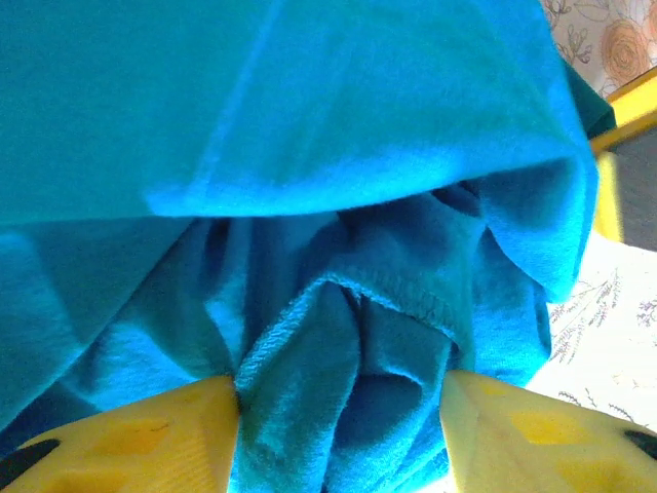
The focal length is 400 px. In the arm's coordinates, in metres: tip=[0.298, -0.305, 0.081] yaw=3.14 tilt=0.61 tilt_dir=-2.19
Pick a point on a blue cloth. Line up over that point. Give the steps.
Blue cloth: pixel (315, 226)
Going straight down, the gripper lands at: (339, 393)
Error right in the image ≈ -0.003 m
Error up in the image ≈ 0.040 m
Image right, in the arm's axes = (cos(yaw), sin(yaw)) = (cos(3.14), sin(3.14)) = (-1.000, 0.002)
Image up, in the arm's axes = (-sin(yaw), cos(yaw)) = (-0.002, -1.000)
Move = error right × image right + error up × image up = -0.003 × (-1.000, 0.002) + 0.040 × (-0.002, -1.000) = (0.003, -0.040) m
Target = tip + move = (0.298, -0.305) + (0.003, -0.040) = (0.301, -0.345) m
Length of the move = √(0.003² + (-0.040)²) = 0.040 m
Lined up before the move (within 0.02 m)? 0.040 ≥ 0.02, so no
